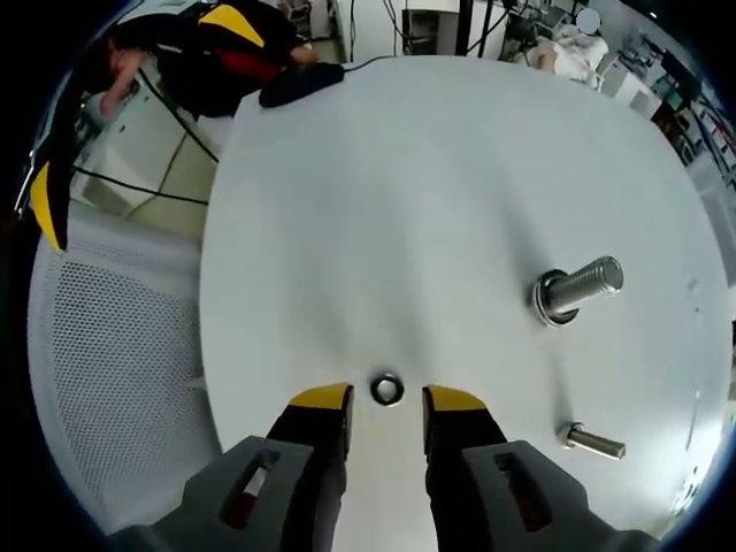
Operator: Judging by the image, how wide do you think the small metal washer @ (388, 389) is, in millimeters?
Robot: ~19 mm
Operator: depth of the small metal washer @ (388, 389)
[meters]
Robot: ~0.133 m
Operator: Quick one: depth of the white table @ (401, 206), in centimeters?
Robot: ~16.6 cm
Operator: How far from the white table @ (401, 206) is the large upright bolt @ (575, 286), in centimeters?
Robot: ~12.4 cm
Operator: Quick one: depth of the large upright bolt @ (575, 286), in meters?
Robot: ~0.095 m
